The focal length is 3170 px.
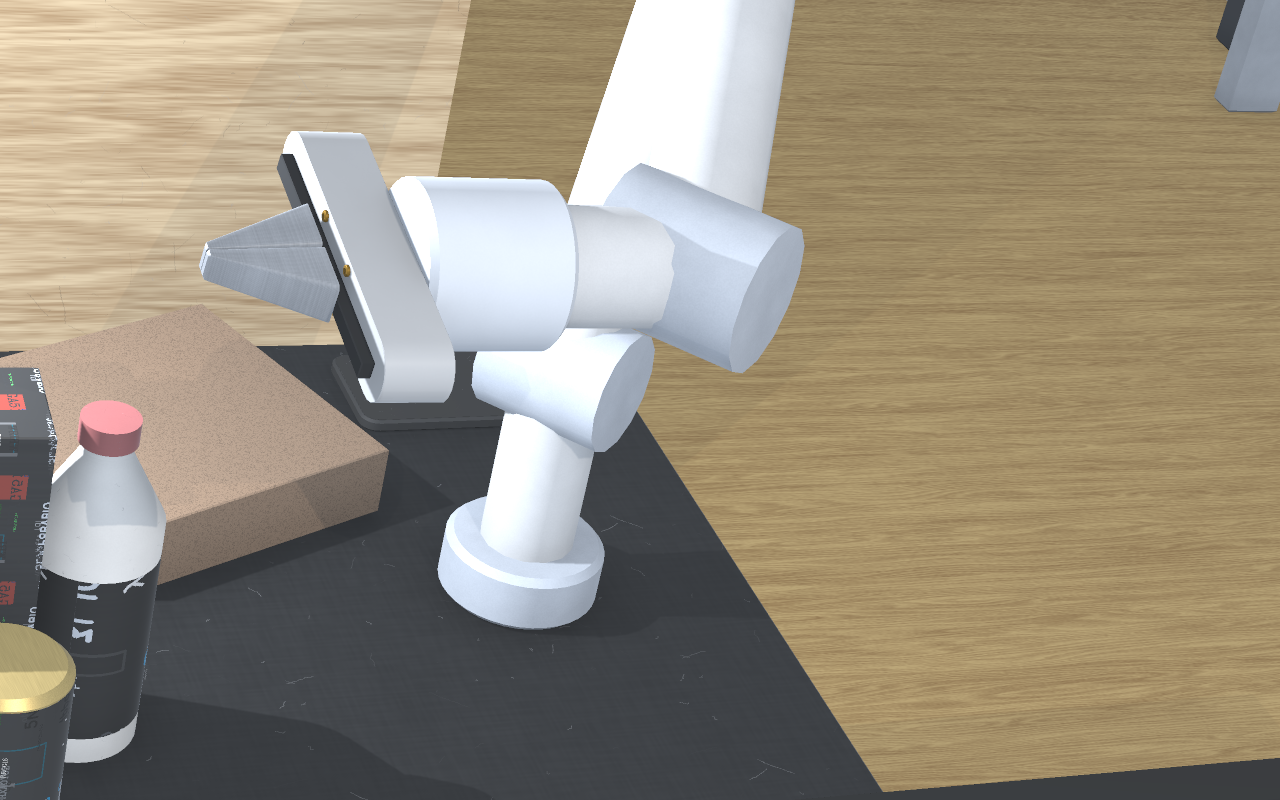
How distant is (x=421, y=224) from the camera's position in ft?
4.271

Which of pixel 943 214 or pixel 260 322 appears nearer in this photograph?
pixel 260 322

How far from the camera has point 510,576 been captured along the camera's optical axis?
1745 mm

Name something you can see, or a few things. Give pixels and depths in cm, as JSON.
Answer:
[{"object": "box", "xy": [215, 434], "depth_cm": 179.0}]

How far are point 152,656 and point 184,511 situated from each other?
0.287ft

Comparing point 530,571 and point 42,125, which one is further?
point 42,125

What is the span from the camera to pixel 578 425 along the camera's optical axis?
1.694 meters

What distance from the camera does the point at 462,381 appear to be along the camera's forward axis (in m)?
1.962

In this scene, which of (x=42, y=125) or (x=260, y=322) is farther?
(x=260, y=322)

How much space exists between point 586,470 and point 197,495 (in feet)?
0.701

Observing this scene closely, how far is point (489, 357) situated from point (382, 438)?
218 mm

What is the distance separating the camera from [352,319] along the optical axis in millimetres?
1281

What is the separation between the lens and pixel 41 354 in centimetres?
182.5

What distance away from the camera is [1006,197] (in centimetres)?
377.1

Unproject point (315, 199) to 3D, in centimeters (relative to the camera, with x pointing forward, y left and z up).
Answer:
(132.6, 13.6, 8.4)

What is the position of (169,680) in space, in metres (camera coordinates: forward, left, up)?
(1.661, 0.247, -0.147)

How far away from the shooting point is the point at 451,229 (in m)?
1.297

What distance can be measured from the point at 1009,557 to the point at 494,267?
1841mm
